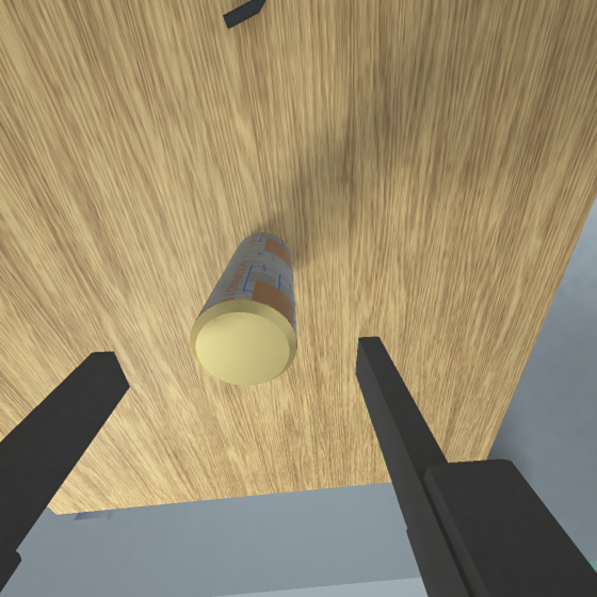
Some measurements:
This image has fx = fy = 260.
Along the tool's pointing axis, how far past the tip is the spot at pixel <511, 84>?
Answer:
14.5cm
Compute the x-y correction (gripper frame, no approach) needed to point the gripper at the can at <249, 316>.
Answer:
0.3cm right / 1.5cm up
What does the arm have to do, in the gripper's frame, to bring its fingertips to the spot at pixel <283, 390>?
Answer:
1.2cm right / 17.8cm down / 14.9cm forward
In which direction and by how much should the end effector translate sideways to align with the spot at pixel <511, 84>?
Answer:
18.7cm right
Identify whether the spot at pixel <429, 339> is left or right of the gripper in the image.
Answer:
Right
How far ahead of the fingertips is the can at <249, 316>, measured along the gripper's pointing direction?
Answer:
1.3cm
